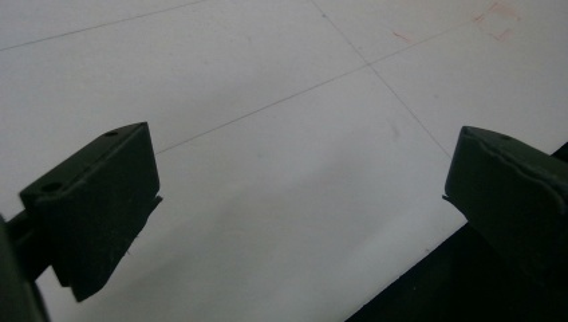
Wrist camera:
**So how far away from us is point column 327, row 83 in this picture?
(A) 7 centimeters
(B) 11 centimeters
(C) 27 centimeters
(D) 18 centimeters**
(D) 18 centimeters

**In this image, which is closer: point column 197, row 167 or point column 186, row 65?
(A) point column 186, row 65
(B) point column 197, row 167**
(B) point column 197, row 167

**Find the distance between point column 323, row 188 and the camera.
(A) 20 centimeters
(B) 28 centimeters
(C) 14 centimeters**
(C) 14 centimeters

